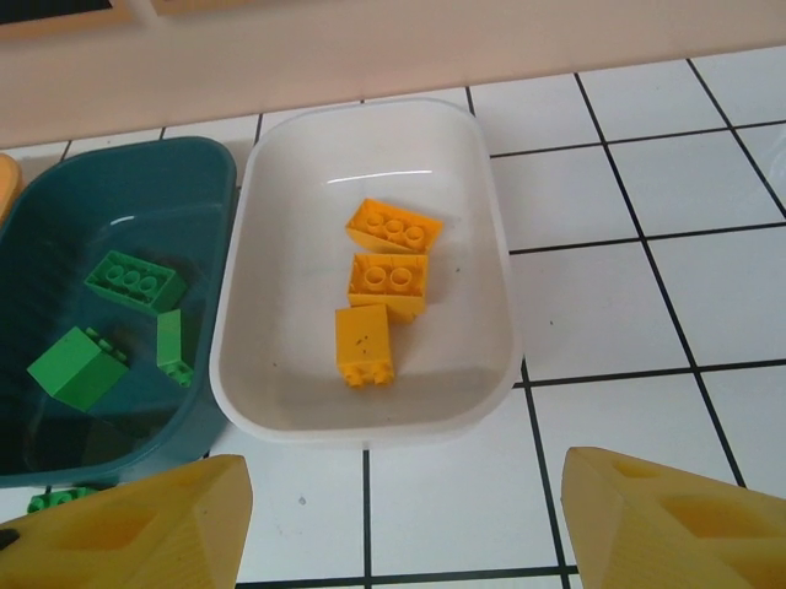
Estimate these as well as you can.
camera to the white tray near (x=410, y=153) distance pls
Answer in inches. 15.0 inches
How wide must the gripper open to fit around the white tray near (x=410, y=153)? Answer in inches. 6.4 inches
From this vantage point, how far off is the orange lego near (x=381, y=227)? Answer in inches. 13.6 inches
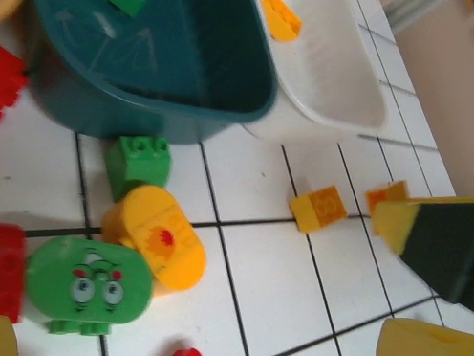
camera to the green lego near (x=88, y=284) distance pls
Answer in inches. 7.0 inches
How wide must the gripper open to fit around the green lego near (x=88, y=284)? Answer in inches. 2.4 inches
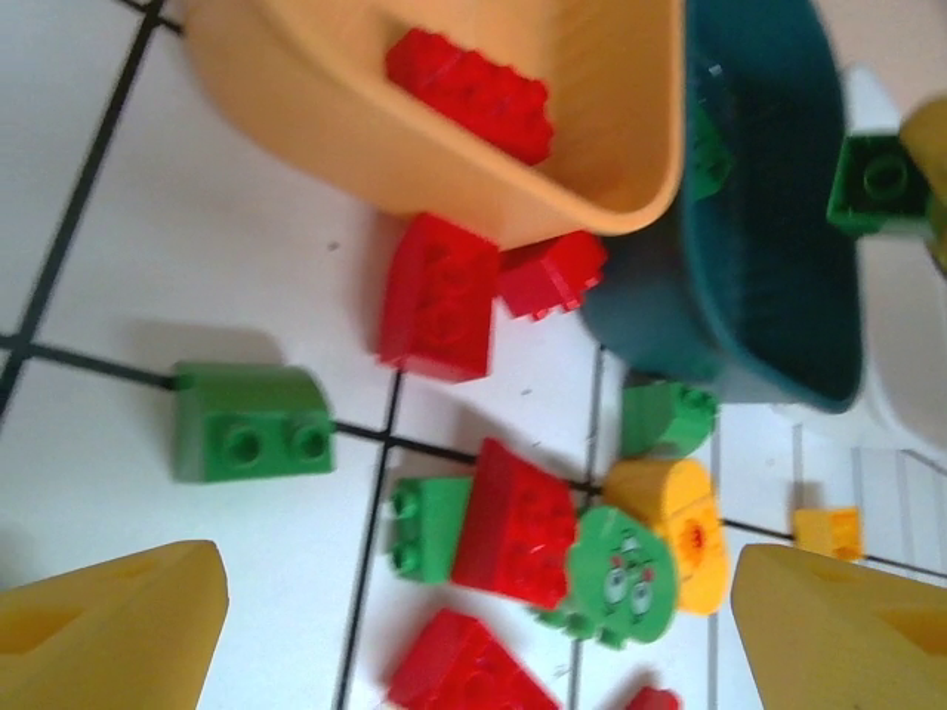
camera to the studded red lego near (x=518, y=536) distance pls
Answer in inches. 6.8 inches
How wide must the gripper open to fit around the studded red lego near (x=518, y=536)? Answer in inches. 1.4 inches
